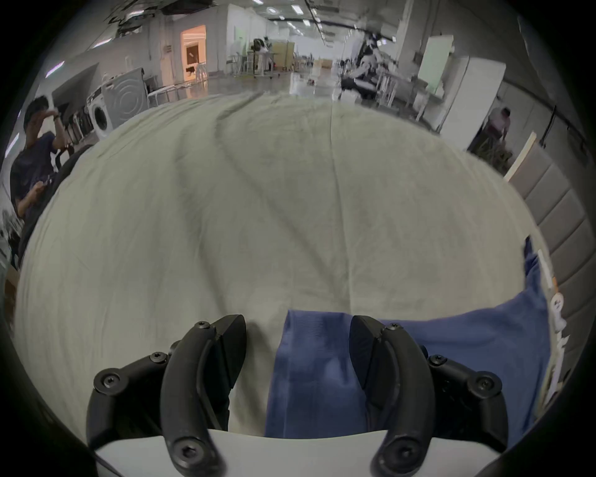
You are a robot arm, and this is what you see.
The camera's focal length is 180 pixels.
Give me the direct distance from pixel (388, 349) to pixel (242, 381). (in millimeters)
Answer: The distance is about 86 millimeters.
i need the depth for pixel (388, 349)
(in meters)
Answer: Looks like 0.060 meters.
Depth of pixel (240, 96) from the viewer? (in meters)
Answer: 0.379 meters from the camera.
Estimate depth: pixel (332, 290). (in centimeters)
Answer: 11.4 centimeters or so.
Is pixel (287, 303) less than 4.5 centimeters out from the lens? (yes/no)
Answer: no
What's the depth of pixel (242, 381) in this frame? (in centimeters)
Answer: Its depth is about 8.2 centimeters.
